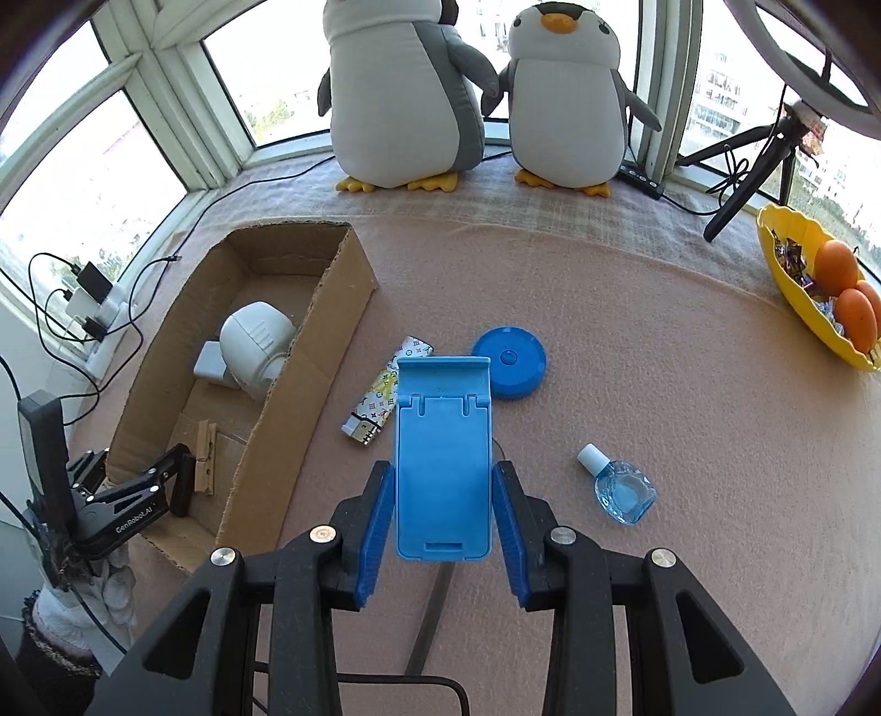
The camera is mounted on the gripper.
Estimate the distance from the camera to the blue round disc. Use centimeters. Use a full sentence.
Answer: Along the camera's viewing axis, the blue round disc is 21.3 cm out.
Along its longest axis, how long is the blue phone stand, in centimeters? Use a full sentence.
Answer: From one end to the other, the blue phone stand is roughly 7.7 cm.
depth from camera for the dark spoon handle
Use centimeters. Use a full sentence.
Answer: The dark spoon handle lies at roughly 16.3 cm from the camera.
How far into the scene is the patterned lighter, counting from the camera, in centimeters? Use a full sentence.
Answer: Along the camera's viewing axis, the patterned lighter is 21.9 cm out.
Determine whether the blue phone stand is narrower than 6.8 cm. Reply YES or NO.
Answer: YES
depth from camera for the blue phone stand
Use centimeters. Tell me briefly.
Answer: The depth of the blue phone stand is 12.2 cm.
